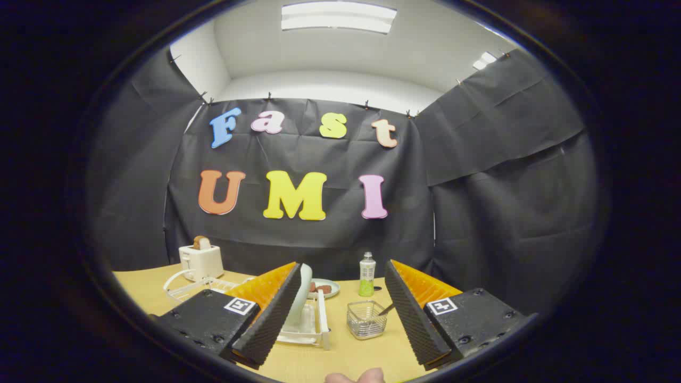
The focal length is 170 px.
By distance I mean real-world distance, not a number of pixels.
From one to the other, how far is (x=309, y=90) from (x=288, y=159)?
34.53 inches

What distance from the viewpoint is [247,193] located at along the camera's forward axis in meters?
0.876

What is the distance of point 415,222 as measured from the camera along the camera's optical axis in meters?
1.023

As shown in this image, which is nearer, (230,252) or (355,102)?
(230,252)

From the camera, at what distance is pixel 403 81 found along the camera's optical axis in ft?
5.149

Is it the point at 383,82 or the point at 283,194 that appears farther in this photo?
the point at 383,82

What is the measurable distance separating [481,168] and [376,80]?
154.0 centimetres

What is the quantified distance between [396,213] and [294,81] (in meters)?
1.695

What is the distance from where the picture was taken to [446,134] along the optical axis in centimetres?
92.7

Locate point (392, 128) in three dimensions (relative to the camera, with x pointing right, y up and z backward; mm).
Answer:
(366, 601, -1206)

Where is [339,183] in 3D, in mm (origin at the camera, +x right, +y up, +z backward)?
(-37, 86, -1029)

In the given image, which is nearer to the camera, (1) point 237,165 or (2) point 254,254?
(2) point 254,254

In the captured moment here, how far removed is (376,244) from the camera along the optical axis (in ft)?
3.166

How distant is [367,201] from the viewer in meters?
1.022

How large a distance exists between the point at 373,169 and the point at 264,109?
0.958 metres

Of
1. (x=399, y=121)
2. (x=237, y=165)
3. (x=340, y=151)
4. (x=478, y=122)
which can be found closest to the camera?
(x=478, y=122)

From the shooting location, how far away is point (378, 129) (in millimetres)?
1180

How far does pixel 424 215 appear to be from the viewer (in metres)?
1.029

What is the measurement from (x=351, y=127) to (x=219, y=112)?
1076mm

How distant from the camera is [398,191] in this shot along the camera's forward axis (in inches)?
42.70

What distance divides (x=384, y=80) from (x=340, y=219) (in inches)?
70.79

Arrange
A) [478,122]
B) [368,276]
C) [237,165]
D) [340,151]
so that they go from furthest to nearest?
[340,151] > [237,165] > [478,122] > [368,276]

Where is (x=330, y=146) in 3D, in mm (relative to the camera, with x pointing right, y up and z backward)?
(-96, 374, -1079)
